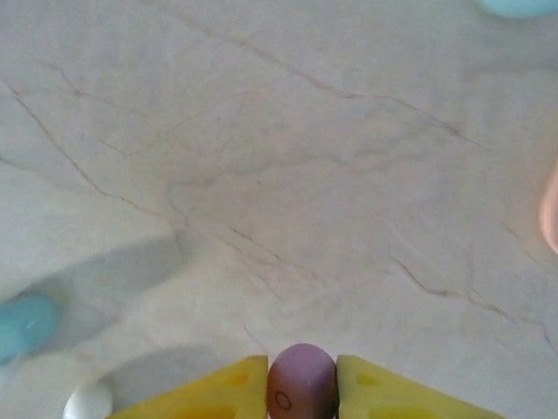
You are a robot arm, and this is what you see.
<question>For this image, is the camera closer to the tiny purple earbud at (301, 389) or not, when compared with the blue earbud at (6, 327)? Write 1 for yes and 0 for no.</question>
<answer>1</answer>
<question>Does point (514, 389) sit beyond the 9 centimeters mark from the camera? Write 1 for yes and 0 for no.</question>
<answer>1</answer>
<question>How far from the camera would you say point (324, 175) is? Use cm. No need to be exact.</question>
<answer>12 centimeters.</answer>
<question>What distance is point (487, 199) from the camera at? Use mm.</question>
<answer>136 millimeters.</answer>
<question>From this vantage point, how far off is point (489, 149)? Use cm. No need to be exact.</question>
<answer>13 centimeters.</answer>
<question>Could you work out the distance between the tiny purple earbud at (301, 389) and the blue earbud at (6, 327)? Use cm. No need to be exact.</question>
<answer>8 centimeters.</answer>
